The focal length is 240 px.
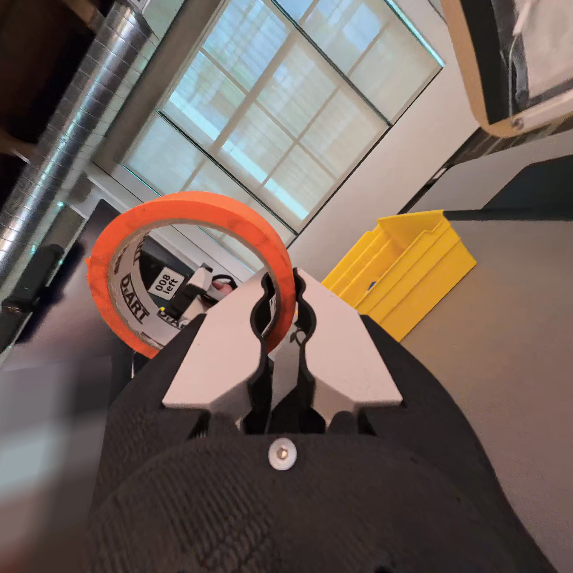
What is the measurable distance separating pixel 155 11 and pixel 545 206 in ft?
8.785

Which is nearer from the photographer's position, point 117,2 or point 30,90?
point 117,2

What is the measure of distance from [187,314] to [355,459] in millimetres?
277

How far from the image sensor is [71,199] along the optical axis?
2.467 meters

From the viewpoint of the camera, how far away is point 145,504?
43 mm

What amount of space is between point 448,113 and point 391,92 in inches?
25.53

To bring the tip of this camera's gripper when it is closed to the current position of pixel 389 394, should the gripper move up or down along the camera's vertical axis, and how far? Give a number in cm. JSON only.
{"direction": "down", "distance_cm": 4.3}

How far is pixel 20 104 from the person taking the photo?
6.949ft

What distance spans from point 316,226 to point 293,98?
4.507 feet

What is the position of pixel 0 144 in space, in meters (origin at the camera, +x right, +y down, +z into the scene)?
(-2.371, -1.174, 1.992)

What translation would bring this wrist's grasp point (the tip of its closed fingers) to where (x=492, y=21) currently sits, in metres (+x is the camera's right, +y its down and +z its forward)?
(0.196, -0.236, 0.073)

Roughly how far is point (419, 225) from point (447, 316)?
0.154 meters

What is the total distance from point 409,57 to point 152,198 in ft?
10.273

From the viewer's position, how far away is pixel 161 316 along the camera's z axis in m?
0.152

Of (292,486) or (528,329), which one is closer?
(292,486)

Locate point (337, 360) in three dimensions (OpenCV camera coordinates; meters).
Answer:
(0.016, 0.023, 0.076)

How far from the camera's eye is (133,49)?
1.840 metres

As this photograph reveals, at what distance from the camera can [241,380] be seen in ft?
0.226

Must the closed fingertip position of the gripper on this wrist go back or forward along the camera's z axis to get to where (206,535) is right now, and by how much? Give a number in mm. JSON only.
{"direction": "back", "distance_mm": 113}

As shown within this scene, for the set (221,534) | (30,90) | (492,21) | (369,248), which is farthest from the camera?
(30,90)

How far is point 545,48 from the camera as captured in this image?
199mm

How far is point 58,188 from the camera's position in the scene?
212.7 cm

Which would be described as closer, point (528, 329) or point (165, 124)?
point (528, 329)

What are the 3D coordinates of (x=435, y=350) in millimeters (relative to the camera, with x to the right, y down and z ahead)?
(193, 83, 312)

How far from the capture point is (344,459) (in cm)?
4.9

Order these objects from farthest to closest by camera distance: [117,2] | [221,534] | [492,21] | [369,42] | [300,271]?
[369,42] → [117,2] → [492,21] → [300,271] → [221,534]

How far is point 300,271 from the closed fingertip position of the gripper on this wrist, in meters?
0.031
